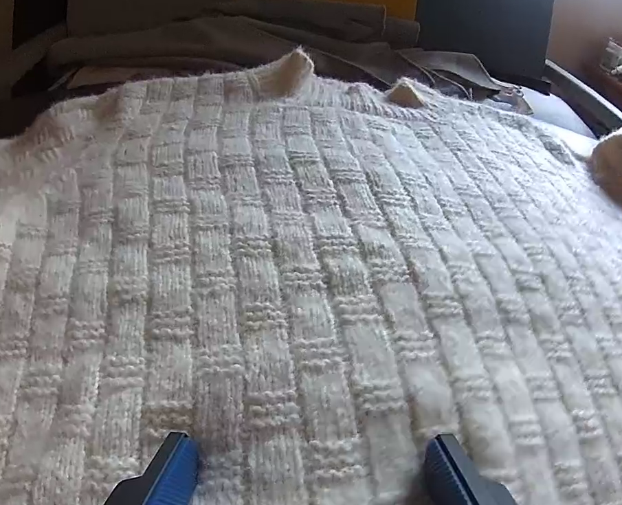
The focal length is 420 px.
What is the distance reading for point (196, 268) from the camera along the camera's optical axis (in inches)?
6.50

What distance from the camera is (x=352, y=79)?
646 mm

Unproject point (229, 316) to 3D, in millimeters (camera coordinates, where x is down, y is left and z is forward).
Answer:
(22, 29, 147)

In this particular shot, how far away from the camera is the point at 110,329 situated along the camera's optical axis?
0.14 m

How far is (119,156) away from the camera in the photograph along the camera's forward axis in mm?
236

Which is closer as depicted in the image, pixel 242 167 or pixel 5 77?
pixel 242 167

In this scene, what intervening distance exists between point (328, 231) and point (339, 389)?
0.268 ft

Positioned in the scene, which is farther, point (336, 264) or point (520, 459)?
point (336, 264)

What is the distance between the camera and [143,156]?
238 millimetres

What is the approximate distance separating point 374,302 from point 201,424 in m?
0.08

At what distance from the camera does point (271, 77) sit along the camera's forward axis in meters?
0.33

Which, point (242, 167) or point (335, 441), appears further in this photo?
point (242, 167)

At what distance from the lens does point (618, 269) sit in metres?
0.21

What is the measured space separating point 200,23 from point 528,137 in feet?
1.95

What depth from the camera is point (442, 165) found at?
25.9cm

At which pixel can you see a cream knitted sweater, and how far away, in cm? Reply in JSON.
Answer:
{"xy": [306, 273], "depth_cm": 16.7}

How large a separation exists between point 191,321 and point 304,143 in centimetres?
15.0

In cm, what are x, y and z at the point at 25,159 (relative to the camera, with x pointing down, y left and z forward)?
(-7.2, 19.3, 23.9)
